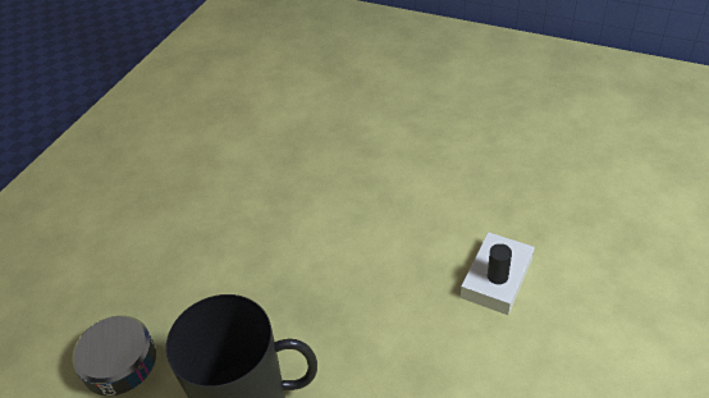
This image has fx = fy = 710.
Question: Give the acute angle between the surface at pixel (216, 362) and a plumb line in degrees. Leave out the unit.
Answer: 3

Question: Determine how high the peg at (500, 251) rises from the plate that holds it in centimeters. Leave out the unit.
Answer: 4.4

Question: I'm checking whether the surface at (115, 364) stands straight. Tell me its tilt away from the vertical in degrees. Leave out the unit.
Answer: 90

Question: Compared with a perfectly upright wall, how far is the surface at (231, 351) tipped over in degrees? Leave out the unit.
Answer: 3

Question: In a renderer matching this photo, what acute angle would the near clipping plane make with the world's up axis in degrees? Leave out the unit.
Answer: 47

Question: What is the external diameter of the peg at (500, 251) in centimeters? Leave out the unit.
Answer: 2.4

